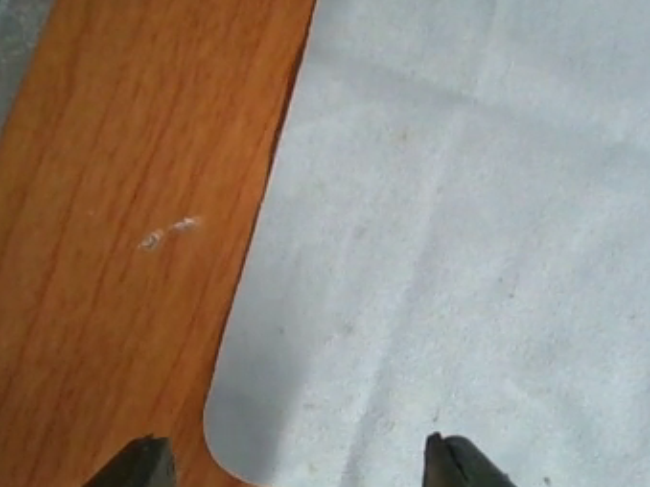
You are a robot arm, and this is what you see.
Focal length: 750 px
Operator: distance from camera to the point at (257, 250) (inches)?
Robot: ~4.9 inches
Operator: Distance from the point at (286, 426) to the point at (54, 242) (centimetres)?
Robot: ~4.9 centimetres
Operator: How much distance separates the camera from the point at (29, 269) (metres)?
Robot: ~0.121 metres
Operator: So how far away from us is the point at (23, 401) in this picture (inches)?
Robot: ~4.8 inches
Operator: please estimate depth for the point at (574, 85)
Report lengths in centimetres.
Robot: ~13.1 centimetres
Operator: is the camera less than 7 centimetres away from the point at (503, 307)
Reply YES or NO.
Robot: NO
